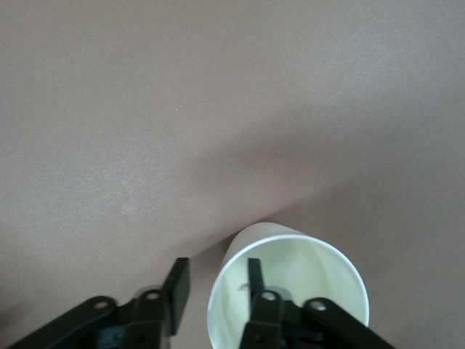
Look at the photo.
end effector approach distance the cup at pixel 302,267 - 3.8 cm.
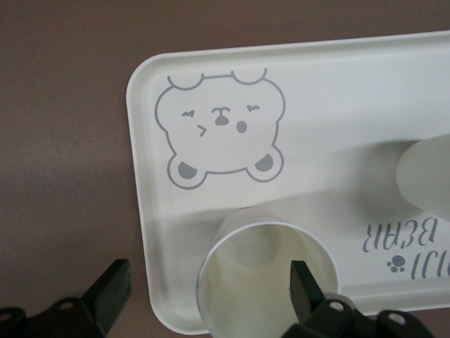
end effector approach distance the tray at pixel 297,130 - 6.4 cm.
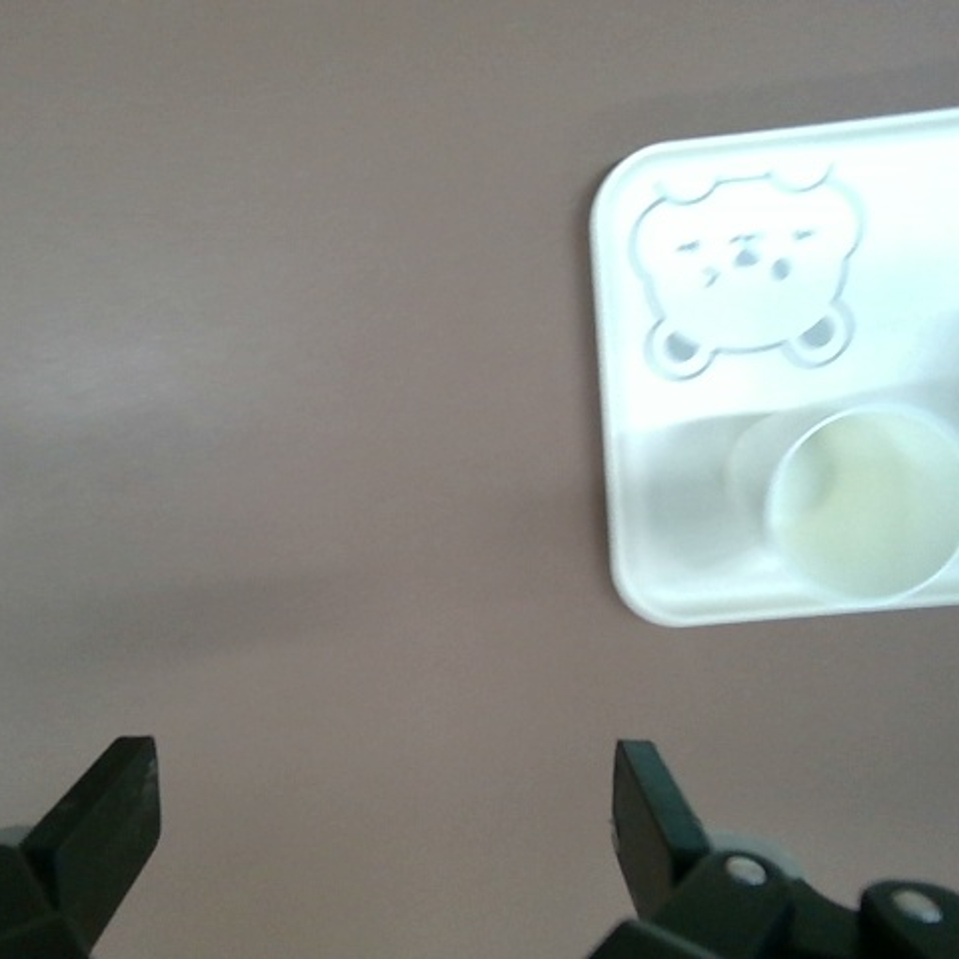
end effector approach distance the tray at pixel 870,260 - 19.8 cm.
